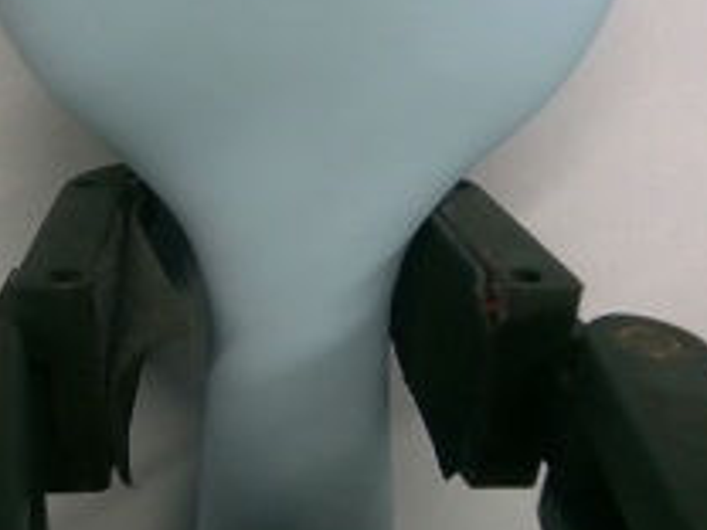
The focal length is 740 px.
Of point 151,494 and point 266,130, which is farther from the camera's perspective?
point 151,494

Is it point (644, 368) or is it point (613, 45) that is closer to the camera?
point (644, 368)

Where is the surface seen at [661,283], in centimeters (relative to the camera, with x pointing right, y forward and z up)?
(4.5, 11.9, -0.3)

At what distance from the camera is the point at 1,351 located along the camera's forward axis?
0.06 metres

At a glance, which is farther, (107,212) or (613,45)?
(613,45)

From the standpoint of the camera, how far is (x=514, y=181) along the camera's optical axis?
115 mm

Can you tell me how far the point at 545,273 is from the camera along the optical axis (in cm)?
7.3

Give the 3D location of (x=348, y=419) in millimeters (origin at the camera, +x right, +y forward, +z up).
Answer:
(-1, 80, -17)

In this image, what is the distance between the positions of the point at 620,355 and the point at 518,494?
0.05 m

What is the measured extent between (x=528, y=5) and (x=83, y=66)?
4.1cm

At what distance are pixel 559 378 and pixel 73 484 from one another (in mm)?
48

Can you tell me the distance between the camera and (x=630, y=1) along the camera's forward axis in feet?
0.39

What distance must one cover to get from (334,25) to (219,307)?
30 millimetres

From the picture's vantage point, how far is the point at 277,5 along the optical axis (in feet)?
0.22

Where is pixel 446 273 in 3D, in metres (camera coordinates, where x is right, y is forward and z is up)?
(0.009, 0.077, -0.001)

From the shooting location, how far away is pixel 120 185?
0.281 feet

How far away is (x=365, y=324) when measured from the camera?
7.8 centimetres

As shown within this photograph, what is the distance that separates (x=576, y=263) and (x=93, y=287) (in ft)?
0.25

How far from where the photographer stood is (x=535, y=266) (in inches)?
2.92

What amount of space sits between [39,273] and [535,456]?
2.03 inches

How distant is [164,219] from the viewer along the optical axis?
0.09 m
